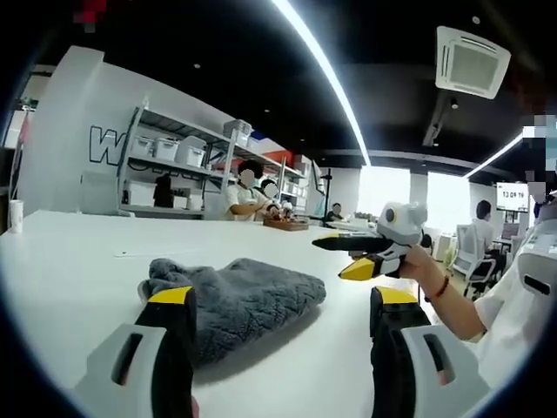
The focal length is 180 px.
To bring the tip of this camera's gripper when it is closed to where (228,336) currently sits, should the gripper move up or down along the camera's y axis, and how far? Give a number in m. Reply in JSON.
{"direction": "down", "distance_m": 0.064}

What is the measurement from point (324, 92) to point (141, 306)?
10.628ft

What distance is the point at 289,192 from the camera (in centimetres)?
416.7

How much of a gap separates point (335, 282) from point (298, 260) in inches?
7.11

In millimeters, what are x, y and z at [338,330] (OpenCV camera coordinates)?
(83, 176, 215)

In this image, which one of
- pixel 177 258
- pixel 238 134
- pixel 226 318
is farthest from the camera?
pixel 238 134

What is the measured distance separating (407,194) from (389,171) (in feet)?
3.131

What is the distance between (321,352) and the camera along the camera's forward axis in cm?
16.8

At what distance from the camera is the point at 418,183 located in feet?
15.518

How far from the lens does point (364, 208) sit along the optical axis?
17.802ft

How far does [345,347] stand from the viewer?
175 mm

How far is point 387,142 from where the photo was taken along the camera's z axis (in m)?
3.931

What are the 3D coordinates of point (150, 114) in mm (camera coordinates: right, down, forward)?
(-1557, -1113, 1546)

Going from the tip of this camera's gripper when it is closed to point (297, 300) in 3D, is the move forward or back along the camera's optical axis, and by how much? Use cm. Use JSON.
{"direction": "forward", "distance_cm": 9.5}

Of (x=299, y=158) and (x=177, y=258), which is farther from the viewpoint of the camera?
(x=299, y=158)

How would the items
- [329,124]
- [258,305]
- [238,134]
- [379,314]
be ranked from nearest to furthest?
[379,314] → [258,305] → [238,134] → [329,124]

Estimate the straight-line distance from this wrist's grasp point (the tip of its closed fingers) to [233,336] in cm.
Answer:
7.9

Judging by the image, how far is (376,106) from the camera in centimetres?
265.1

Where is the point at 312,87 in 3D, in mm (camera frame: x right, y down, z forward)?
(489, -1914, 2428)

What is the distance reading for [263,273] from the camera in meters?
0.299

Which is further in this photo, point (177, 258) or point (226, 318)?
point (177, 258)

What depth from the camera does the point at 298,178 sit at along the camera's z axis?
5043 millimetres

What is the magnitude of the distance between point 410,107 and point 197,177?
156.17 inches

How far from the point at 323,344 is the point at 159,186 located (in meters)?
2.549

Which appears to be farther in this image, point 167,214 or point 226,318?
point 167,214

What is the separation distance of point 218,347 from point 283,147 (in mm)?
5203

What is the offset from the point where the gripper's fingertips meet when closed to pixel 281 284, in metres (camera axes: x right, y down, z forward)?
(0.002, 0.057, 0.123)
